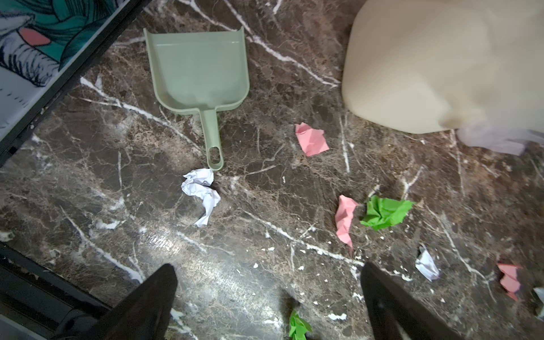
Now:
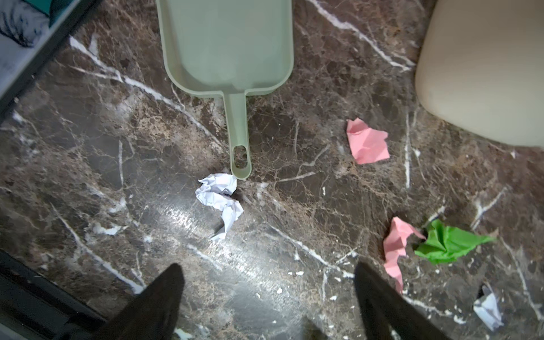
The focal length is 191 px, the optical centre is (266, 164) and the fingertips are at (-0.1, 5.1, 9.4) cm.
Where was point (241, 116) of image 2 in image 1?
[213, 125]
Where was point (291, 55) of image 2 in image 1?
[247, 79]
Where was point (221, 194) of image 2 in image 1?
[202, 185]
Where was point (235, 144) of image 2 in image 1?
[210, 146]
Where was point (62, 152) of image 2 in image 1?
[71, 163]
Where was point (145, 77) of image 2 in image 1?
[139, 102]
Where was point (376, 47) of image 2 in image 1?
[311, 72]
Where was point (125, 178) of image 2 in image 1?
[123, 180]
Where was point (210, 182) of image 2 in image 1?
[193, 176]
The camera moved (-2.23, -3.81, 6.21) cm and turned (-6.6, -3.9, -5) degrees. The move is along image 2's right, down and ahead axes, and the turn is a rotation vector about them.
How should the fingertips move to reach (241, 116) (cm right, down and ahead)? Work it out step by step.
In image 1: (213, 125)
Lens distortion: small
Without the rotation = (213, 125) rotated by (6.6, 3.9, 5) degrees = (230, 98)
Shift in y = 98 - 116 = -18 px
Pixels from centre = 98 - 164 = -66 px
Depth = (focal length * move down - pixels from centre * move ahead) / shift = (191 * (-3.81) - (-66) * 6.21) / (-18) = (-727.71 - (-409.86)) / (-18) = -317.85 / (-18) = 17.7 cm
Right of the camera ~ -2.3 cm
Down from the camera ~ -4.2 cm
Offset = (right, down, depth) - fingertips = (-2.3, -4.2, 17.7) - (-0.1, 5.1, 9.4) = (-2.2, -9.3, 8.3) cm
Between the fingers? no
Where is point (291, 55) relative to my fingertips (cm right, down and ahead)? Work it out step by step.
In image 1: (247, 79)
Lens distortion: small
Without the rotation = (247, 79) rotated by (6.6, 3.9, 5) degrees = (268, 51)
Shift in x = 268 - 291 = -23 px
Pixels from centre = 268 - 266 = 2 px
Depth = (focal length * move right - pixels from centre * move ahead) / shift = (191 * (-2.23) - 2 * 6.21) / (-23) = (-425.93 - 12.42) / (-23) = -438.35 / (-23) = 19.1 cm
Right of the camera ~ 2.4 cm
Down from the camera ~ -10.2 cm
Offset = (right, down, depth) - fingertips = (2.4, -10.2, 19.1) - (-0.1, 5.1, 9.4) = (2.5, -15.3, 9.7) cm
Between the fingers? no
